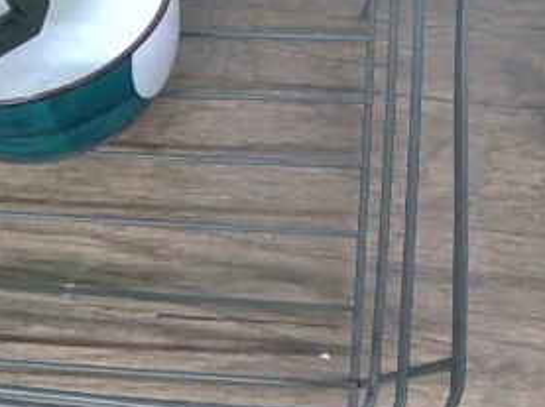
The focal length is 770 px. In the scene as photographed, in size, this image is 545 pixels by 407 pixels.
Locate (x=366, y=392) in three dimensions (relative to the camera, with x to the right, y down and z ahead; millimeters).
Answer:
(38, 76, 305)

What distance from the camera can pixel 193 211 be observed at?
0.332 meters

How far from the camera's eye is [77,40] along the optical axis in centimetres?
29.4

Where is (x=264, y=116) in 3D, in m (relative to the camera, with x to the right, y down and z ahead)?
(-0.004, -0.039, 0.350)

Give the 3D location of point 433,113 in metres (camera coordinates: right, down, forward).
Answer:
(0.073, -0.041, 0.352)

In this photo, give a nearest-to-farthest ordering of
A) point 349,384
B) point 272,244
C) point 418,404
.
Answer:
point 349,384, point 418,404, point 272,244

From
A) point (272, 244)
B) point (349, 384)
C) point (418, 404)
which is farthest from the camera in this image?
point (272, 244)

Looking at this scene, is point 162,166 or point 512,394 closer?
point 512,394

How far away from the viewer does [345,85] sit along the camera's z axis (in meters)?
0.356

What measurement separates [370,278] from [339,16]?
13.0 centimetres

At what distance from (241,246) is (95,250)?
0.061 meters

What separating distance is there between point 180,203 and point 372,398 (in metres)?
0.116

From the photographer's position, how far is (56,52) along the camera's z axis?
0.292 meters

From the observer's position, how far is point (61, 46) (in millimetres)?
293

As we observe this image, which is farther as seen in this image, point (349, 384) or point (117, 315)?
point (117, 315)

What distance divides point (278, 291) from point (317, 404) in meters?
0.049

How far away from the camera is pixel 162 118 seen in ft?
1.143

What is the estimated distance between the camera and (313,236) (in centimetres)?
32.8

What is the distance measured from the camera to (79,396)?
293 millimetres

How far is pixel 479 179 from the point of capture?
33.9 centimetres

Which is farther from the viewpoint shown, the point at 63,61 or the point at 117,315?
the point at 117,315

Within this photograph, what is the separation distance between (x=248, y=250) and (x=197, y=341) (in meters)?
0.044

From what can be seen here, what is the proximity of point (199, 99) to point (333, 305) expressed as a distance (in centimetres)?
11.3
